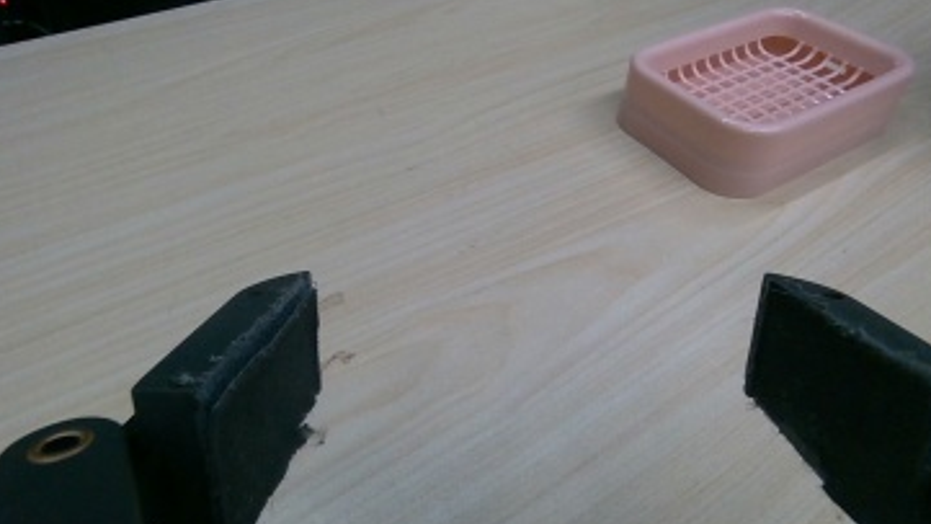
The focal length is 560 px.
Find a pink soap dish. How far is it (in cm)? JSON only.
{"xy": [764, 94], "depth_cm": 27.8}
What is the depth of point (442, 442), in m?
0.176
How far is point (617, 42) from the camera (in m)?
0.347
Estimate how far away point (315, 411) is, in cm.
18.4
